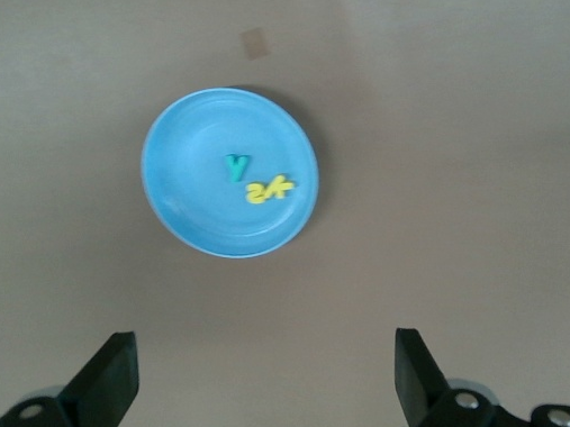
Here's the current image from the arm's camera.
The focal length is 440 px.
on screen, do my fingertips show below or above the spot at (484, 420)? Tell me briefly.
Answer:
In the image, the fingertips are above the spot at (484, 420).
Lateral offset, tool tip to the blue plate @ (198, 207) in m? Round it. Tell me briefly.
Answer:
0.11 m to the left, approximately.
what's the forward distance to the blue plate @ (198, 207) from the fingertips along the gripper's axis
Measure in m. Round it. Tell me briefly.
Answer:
The blue plate @ (198, 207): 0.35 m.
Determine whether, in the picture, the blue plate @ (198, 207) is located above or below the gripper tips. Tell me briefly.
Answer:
The blue plate @ (198, 207) appears above the gripper tips in the picture.
